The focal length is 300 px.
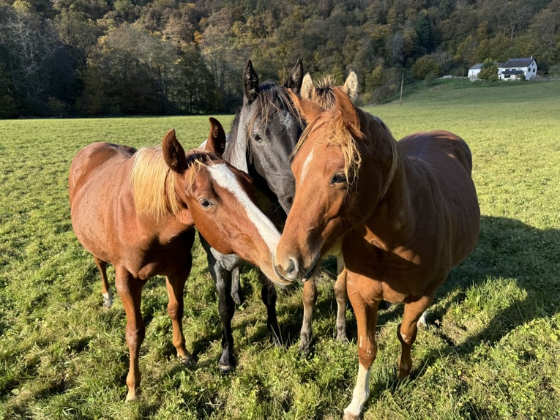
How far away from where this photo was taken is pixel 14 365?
108 inches

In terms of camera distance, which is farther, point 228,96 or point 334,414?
point 228,96

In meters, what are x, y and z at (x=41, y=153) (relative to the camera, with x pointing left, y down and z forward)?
(9.74, -2.32, 12.31)

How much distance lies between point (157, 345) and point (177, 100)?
51394mm

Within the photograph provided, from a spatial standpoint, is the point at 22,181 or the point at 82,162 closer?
the point at 82,162

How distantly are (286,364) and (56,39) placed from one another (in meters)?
60.6

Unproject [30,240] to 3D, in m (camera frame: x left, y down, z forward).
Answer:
(4.38, 0.53, 5.30)

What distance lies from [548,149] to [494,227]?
9486 millimetres

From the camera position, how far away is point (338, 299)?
10.1 ft

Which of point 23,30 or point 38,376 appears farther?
point 23,30

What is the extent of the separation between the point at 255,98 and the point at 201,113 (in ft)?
166

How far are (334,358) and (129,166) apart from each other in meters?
2.50

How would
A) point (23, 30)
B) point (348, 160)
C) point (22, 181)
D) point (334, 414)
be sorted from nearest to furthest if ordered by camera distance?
point (348, 160)
point (334, 414)
point (22, 181)
point (23, 30)

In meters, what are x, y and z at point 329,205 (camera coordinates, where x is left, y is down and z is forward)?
(-0.22, -0.02, 1.36)

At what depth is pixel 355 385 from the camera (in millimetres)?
2466

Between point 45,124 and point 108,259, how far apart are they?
27657 mm

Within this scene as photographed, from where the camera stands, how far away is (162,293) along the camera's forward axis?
3.87m

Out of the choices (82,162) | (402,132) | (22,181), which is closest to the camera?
(82,162)

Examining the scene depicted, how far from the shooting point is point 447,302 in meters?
3.47

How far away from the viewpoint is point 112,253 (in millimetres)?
2406

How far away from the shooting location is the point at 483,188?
7.58 metres

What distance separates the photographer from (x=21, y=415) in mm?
2341

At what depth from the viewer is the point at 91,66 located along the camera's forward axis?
44.3m
